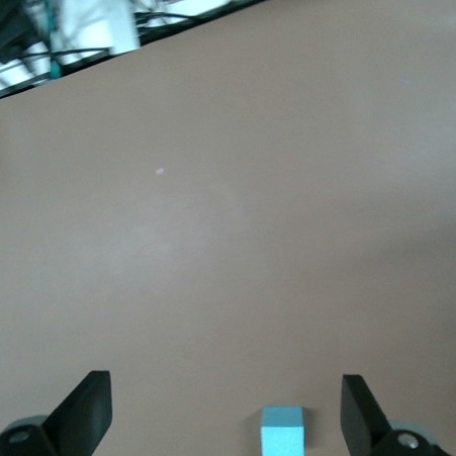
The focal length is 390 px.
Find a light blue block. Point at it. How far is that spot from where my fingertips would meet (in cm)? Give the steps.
Where the fingertips would meet: at (227, 395), depth ≈ 16.4 cm
Light blue block: at (281, 430), depth ≈ 55.1 cm
Ahead = object depth - fingertip depth = 55.1 - 16.4 = 38.7 cm
Right of the fingertips ≈ 5.2 cm
Down from the fingertips ≈ 19.7 cm
Total distance = sqrt(ahead^2 + right^2 + down^2) = sqrt(38.7^2 + 5.2^2 + 19.7^2) = 43.7 cm
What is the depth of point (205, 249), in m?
0.599
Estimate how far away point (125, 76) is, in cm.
59.0
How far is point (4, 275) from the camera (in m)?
0.626
